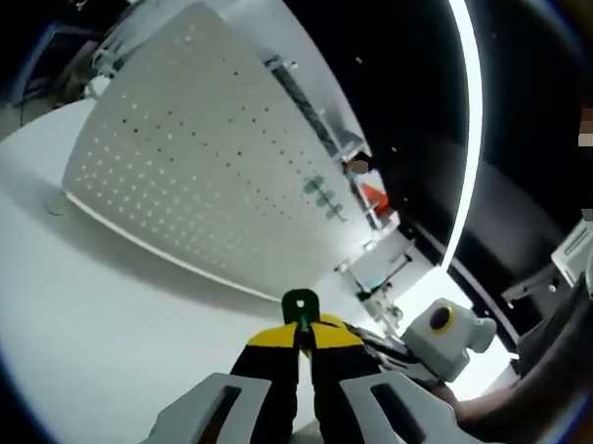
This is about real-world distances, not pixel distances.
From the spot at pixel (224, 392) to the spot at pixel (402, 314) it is 418 centimeters.
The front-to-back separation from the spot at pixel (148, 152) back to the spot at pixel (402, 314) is 305 centimeters.
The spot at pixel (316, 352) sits 7 centimeters from the camera.
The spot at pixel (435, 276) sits 447 centimeters from the camera.
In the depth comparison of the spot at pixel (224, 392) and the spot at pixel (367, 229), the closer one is the spot at pixel (224, 392).
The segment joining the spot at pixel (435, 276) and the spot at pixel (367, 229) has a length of 538 centimeters.
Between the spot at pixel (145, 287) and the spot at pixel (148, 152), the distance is 22 centimeters.
